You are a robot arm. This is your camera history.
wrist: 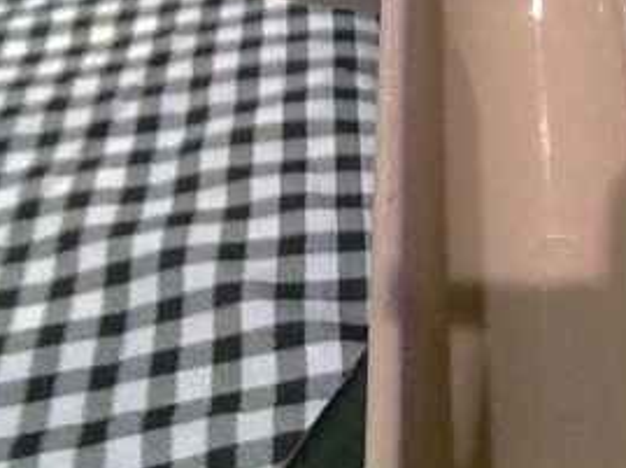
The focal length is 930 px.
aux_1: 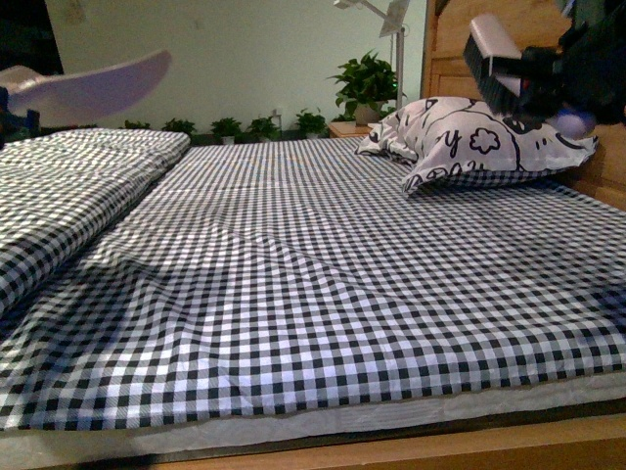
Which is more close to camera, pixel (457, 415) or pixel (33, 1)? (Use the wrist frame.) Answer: pixel (457, 415)
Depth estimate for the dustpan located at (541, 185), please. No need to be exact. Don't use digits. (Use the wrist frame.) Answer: ten centimetres
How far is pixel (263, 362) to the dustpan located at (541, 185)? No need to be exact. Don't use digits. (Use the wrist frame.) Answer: twenty-two centimetres
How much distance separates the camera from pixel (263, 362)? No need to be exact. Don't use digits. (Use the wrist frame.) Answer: thirty-one centimetres
